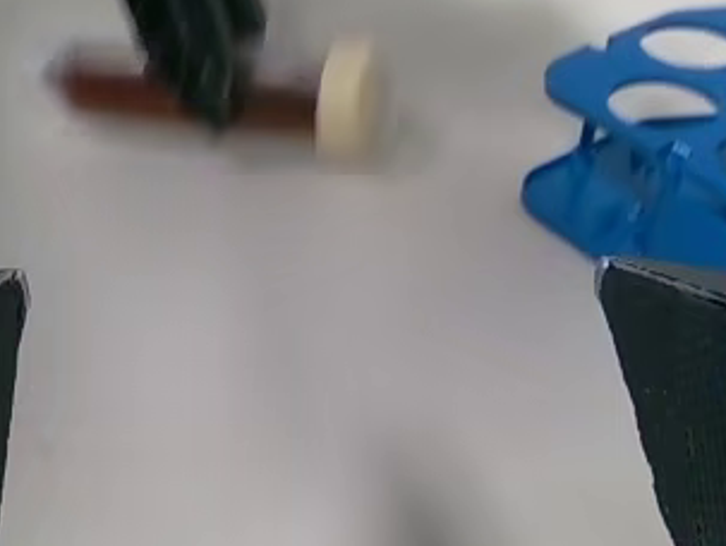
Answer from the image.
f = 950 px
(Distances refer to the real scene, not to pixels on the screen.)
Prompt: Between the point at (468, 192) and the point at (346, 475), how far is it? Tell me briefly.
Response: ~0.113 metres

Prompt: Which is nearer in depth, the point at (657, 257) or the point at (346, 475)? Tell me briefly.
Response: The point at (346, 475) is nearer the lens.

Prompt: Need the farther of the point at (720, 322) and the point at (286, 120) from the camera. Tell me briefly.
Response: That would be the point at (286, 120).

